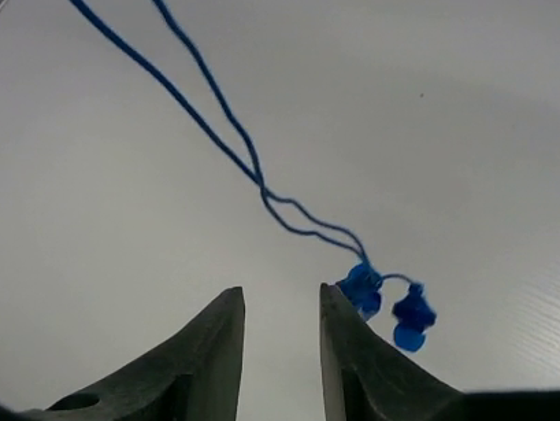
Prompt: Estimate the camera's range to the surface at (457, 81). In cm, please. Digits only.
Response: 37.4

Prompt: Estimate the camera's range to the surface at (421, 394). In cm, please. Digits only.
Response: 7.4

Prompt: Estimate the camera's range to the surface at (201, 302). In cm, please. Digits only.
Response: 37.2

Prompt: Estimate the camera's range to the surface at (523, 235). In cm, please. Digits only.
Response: 31.6

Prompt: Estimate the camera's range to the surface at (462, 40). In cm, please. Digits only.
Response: 38.7

